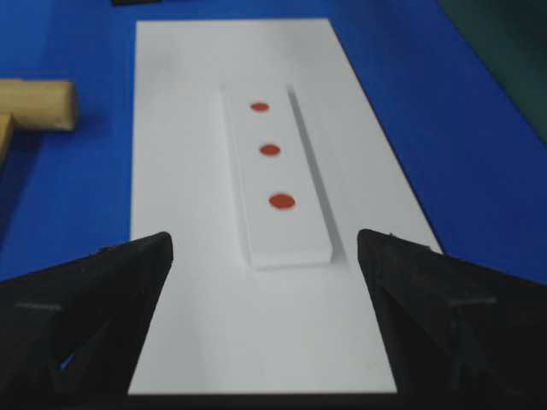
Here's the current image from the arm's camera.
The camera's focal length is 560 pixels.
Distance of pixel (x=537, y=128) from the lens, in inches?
I'd say 20.0 inches.
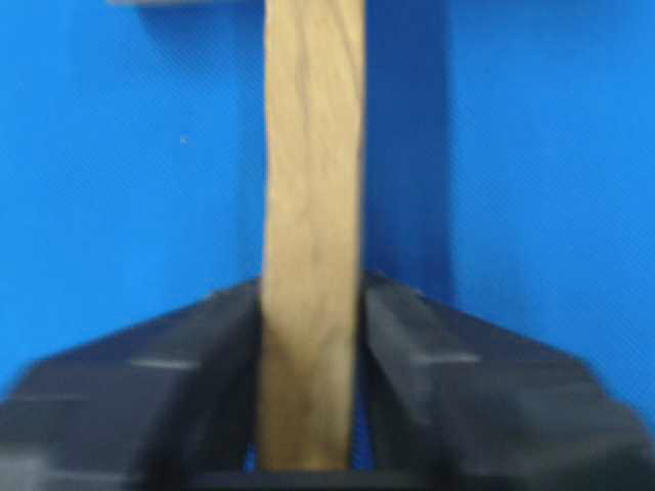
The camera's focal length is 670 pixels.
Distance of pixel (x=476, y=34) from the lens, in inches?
I'd say 6.8 inches.
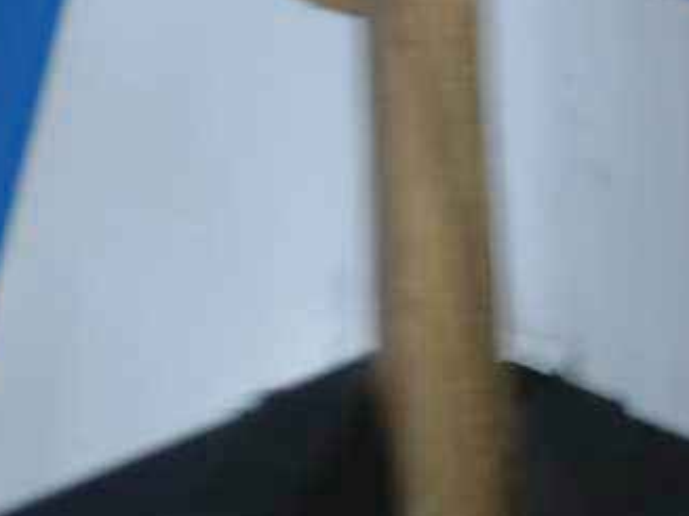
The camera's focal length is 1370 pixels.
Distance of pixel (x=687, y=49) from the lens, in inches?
I'd say 17.2 inches.
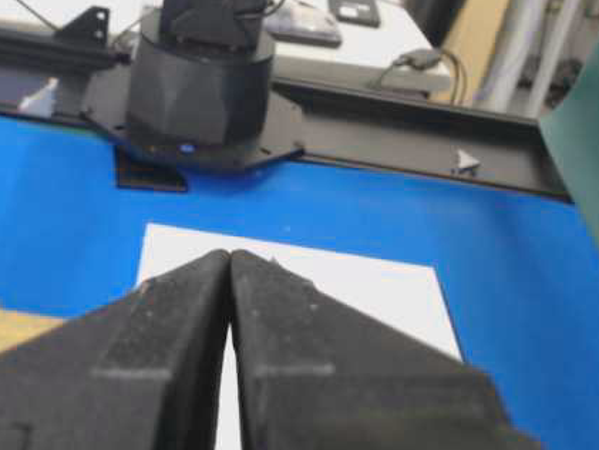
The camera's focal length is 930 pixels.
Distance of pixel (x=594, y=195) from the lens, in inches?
I'd say 30.7 inches.
